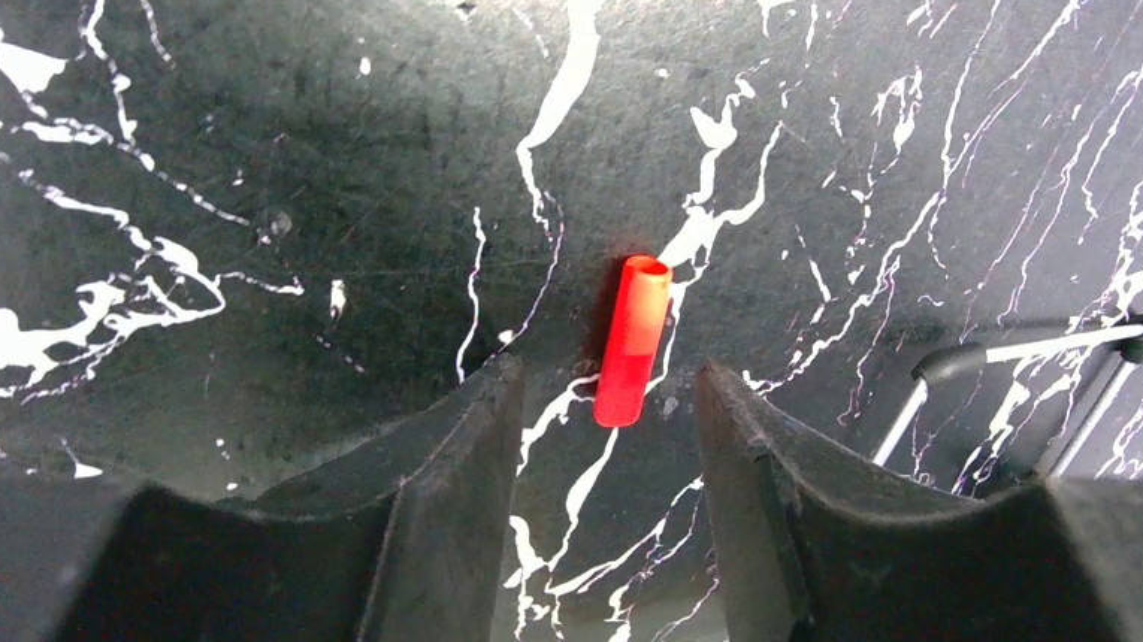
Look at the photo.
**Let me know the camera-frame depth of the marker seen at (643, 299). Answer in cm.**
about 14.6 cm

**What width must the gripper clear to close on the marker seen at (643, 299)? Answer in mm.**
about 11 mm

